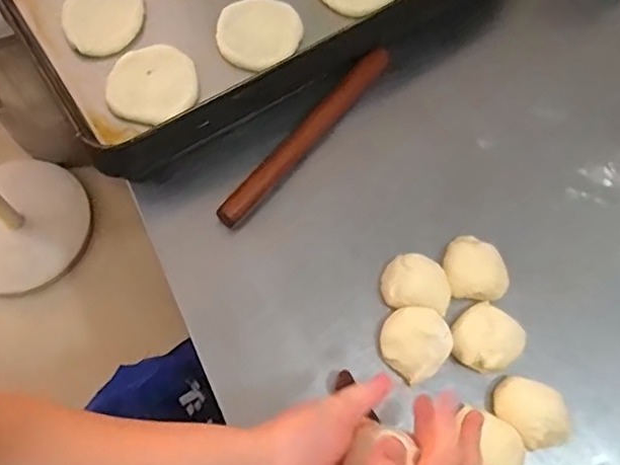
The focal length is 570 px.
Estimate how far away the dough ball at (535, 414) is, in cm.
50.2
